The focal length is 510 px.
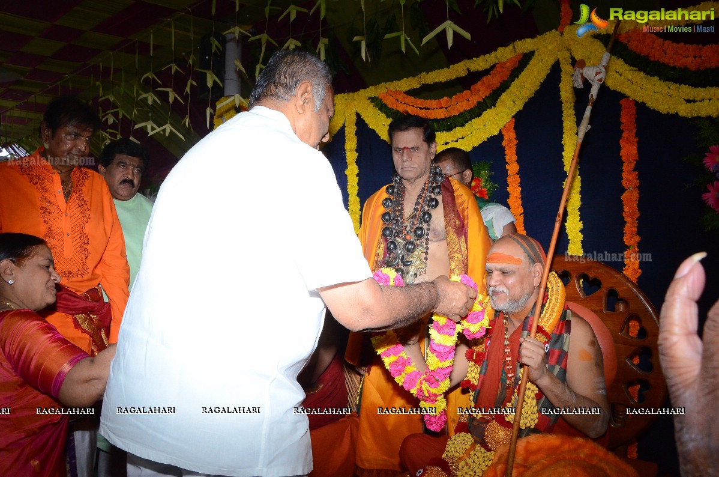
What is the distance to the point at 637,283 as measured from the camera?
3.64 m

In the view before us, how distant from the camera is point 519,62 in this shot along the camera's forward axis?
4.16 metres

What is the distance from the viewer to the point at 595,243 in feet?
12.6

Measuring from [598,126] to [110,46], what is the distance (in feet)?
18.7

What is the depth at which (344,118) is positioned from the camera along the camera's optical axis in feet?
18.0

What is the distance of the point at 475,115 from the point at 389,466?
2953 millimetres

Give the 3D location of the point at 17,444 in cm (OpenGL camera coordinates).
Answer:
(-146, -88, -215)

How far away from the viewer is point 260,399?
1328 mm

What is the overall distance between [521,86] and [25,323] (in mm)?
3768

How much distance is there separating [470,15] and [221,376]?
4009 mm

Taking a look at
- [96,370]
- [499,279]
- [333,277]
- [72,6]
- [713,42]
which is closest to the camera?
[333,277]

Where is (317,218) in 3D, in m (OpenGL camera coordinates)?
(-0.11, 0.05, -1.32)

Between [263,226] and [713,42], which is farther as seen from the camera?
[713,42]

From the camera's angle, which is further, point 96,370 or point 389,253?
point 389,253

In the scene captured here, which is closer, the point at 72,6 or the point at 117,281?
the point at 117,281

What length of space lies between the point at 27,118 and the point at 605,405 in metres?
10.2

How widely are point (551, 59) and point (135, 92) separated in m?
5.55

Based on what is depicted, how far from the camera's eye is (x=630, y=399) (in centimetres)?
272

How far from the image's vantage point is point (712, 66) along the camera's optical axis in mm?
3184

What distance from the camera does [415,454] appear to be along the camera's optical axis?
2.59 m

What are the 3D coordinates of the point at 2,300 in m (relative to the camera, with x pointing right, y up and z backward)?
(-1.61, -0.28, -2.29)

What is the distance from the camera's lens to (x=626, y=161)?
12.1 feet

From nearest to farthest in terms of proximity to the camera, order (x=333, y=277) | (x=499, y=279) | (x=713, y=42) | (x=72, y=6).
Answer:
(x=333, y=277)
(x=499, y=279)
(x=713, y=42)
(x=72, y=6)
